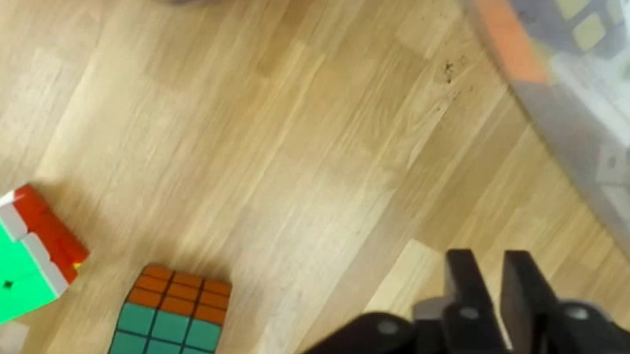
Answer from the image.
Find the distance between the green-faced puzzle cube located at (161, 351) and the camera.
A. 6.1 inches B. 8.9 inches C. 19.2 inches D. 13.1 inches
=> D.
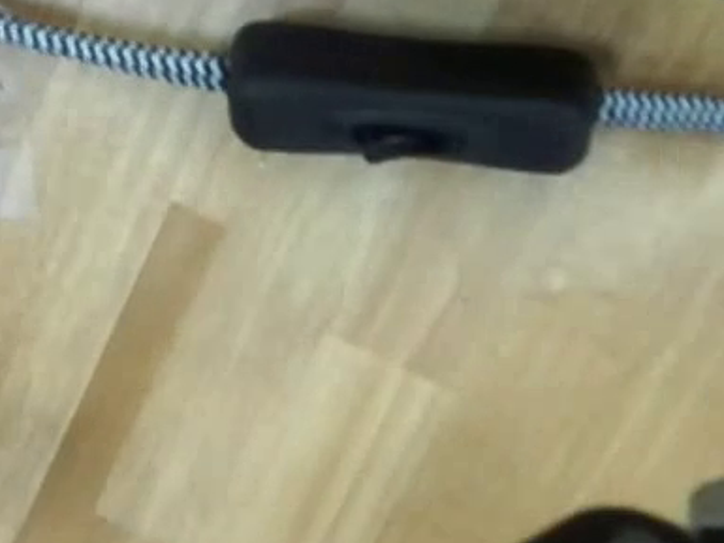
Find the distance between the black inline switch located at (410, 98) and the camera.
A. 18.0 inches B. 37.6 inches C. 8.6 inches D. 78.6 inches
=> C.
